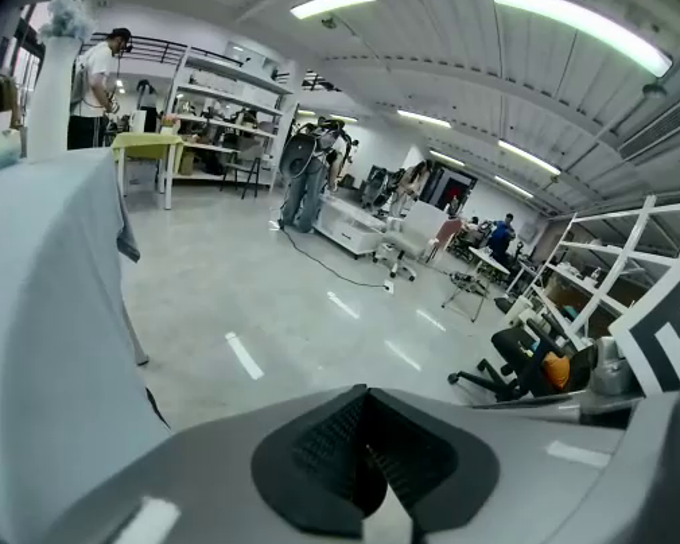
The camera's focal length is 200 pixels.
> depth from camera for pixel (435,379)
Answer in meters. Answer in JSON.
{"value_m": 1.09}
> How far from the camera would you say pixel (403,221) is, in meters? Answer in JSON.
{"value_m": 2.44}
> From the camera's point of view, is pixel (486,115) or pixel (372,154) farther away? Answer in JSON.
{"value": "pixel (372,154)"}
> How far away from the viewer does pixel (279,119) sit, in meters? Answer in JSON.
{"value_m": 3.45}
> What's the z-distance of pixel (504,191) from the camera, in meters? Answer in JSON.
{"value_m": 4.59}
> Quick sanity check: pixel (287,338) more than 0.7 metres out from the camera? Answer in JSON.
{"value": true}
